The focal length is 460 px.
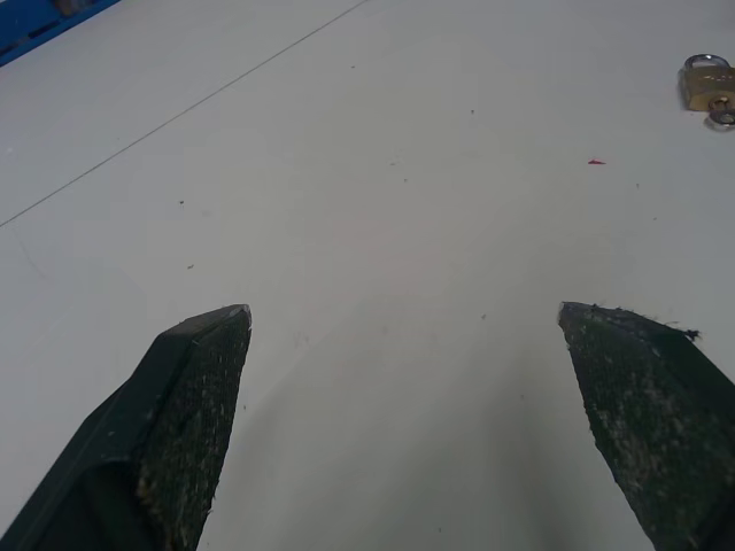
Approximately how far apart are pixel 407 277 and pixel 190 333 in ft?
0.326

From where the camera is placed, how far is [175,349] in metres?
0.071

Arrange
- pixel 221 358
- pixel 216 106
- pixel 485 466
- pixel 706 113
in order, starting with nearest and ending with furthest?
pixel 221 358 < pixel 485 466 < pixel 706 113 < pixel 216 106

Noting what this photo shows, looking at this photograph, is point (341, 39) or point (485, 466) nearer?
point (485, 466)

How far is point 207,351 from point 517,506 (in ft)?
0.270

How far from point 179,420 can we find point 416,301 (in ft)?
0.339

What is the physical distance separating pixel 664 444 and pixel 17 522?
87 millimetres

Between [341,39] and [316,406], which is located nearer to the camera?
[316,406]

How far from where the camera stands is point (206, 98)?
0.270 metres

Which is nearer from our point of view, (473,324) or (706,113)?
(473,324)

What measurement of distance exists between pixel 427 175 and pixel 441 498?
0.426ft

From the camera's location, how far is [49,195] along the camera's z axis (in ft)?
0.766

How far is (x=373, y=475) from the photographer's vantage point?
0.121 metres

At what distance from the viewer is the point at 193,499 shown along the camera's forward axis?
6.9cm

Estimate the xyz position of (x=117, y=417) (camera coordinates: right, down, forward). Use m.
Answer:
(-0.034, 0.019, 0.060)

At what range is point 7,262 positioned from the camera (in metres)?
0.206

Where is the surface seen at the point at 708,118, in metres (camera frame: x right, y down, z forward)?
(0.146, -0.068, 0.192)

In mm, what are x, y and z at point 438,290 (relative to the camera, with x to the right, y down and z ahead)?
(25, 5, 159)

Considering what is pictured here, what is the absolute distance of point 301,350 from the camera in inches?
6.00

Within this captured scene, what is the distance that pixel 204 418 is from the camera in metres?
0.075

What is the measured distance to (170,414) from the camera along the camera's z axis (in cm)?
6.3

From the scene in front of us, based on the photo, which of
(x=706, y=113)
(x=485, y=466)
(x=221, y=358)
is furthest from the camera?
(x=706, y=113)

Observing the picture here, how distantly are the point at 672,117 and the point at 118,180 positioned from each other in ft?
0.870
